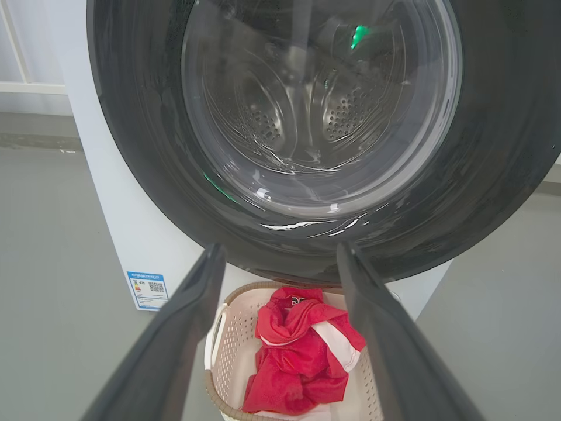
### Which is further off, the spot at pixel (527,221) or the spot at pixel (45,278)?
the spot at pixel (527,221)

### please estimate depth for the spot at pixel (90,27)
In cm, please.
28.9 cm from the camera.

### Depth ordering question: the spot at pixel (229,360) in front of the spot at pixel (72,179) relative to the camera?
yes

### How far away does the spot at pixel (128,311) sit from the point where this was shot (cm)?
Somewhere near 62.1 cm.

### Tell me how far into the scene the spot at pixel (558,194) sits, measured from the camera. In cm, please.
The camera is 117.3 cm from the spot at pixel (558,194).

